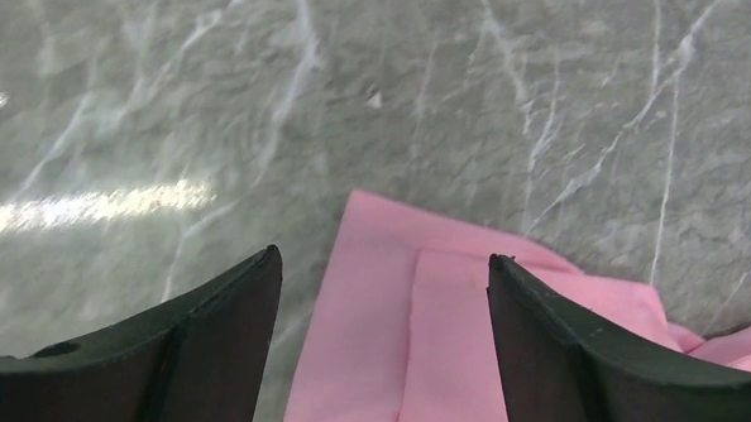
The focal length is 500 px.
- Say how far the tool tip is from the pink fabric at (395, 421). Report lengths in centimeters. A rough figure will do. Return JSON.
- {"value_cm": 16}
